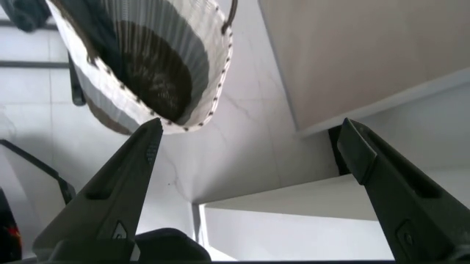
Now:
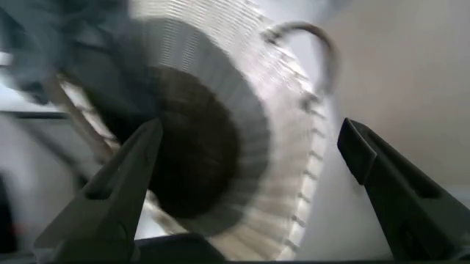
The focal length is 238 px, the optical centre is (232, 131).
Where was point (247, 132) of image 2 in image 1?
[196, 70]
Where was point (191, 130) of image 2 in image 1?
[153, 77]
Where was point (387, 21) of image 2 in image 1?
out of view
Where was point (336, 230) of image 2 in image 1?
[282, 157]
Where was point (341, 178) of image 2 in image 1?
[285, 118]
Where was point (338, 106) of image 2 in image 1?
[281, 60]
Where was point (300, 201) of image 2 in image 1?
[220, 88]
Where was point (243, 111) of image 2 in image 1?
[191, 53]
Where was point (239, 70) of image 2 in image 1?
[182, 16]
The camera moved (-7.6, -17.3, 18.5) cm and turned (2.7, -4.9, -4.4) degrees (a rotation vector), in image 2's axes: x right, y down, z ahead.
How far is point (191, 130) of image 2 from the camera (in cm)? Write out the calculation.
Same point in image 1: (153, 77)
Lens distortion: small
With the camera's turn undone = (153, 77) rotated by (-2.7, 4.9, 4.4) degrees = (179, 85)
Shift in y = 85 - 130 = -45 px
Pixels from centre = 85 - 131 = -46 px
Depth = (focal length * move down - pixels from centre * move ahead) / shift = (238 * (-17.3) - (-46) * 18.5) / (-45) = (-4117.4 - (-851)) / (-45) = -3266.4 / (-45) = 72.6 cm
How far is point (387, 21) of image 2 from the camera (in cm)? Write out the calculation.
Same point in image 1: out of view, so can't triangulate
Depth ≈ 83.0 cm
